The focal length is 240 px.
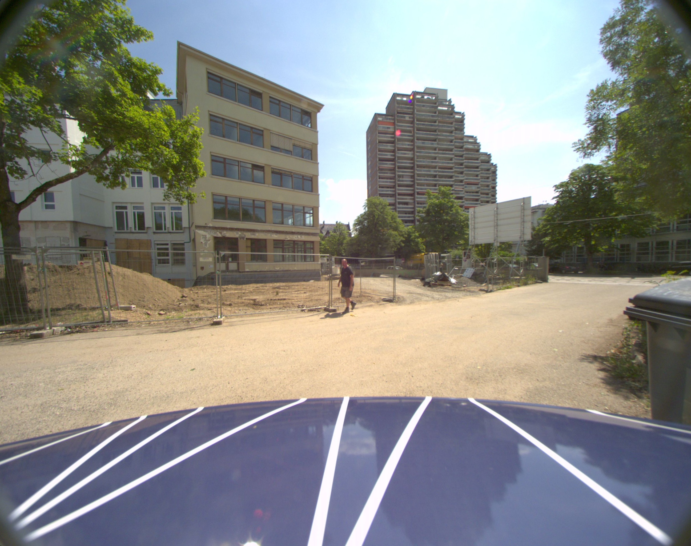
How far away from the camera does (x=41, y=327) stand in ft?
19.7

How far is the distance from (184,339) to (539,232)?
1891 inches

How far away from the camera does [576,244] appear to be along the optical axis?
117 ft

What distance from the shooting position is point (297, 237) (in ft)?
92.9

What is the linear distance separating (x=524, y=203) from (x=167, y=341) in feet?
80.5

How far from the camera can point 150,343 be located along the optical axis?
5540mm

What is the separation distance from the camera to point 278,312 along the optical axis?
29.4 feet

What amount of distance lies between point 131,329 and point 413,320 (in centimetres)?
763

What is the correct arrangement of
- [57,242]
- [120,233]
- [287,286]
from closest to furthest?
1. [287,286]
2. [57,242]
3. [120,233]

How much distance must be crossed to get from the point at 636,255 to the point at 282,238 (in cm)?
4908

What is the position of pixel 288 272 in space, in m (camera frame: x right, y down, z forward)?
(-6.69, -0.39, 27.99)

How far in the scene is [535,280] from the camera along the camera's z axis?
1785cm

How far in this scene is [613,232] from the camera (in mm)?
31087

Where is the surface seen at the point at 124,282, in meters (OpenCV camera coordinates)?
(-9.42, 0.31, 10.28)

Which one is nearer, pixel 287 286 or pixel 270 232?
pixel 287 286

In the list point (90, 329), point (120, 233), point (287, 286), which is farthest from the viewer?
point (120, 233)

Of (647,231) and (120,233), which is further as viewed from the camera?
(647,231)

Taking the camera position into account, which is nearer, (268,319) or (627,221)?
(268,319)

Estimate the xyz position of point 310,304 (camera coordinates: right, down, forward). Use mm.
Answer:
(-1652, 1278, 10960)

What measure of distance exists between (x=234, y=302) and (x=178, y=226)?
2946 cm

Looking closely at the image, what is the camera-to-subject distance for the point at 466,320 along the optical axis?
23.9 feet

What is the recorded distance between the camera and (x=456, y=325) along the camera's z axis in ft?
22.3

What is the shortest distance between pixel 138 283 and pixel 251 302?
4.77 m
